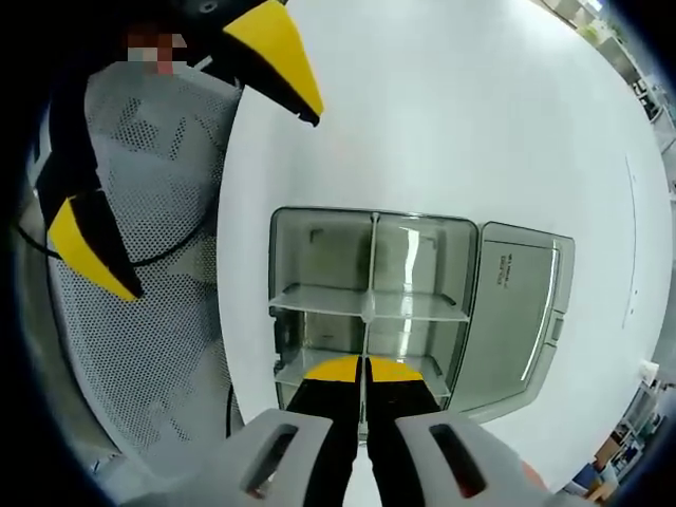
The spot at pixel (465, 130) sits 14.8 centimeters from the camera.
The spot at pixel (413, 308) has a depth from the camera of 12.5 centimeters.
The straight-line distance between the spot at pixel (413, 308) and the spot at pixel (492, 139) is 15.9 centimeters.
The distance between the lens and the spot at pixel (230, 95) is 16.0 centimeters.
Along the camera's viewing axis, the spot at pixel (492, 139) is 14.6 centimeters out.
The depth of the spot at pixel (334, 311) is 11.2 centimeters.
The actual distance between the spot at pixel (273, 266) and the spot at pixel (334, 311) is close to 4.3 centimeters.
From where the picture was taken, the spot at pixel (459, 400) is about 13.4 centimeters away.
